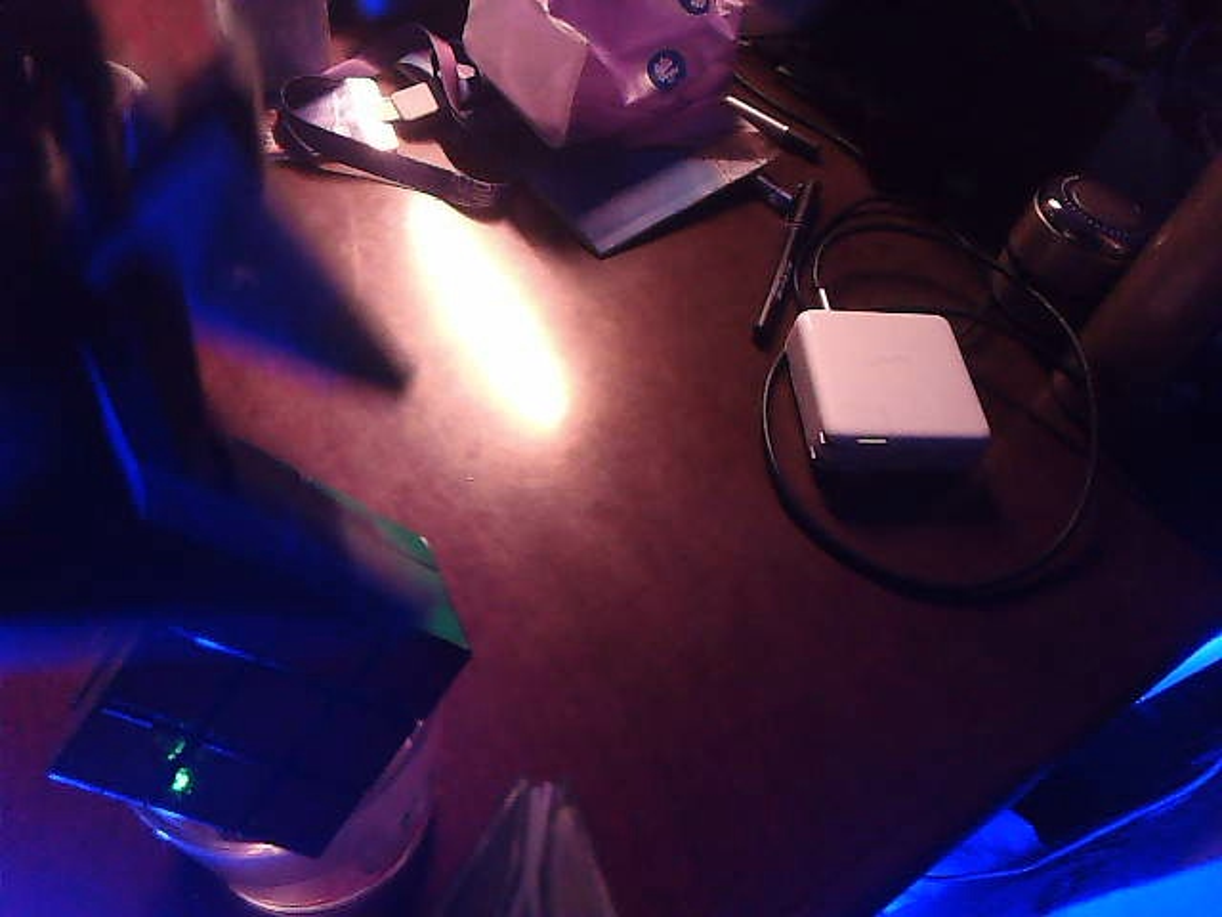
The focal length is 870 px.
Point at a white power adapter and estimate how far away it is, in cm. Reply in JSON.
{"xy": [884, 390], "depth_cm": 39.9}
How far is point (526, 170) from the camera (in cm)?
48.6
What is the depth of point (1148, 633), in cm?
37.8
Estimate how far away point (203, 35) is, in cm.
52.7
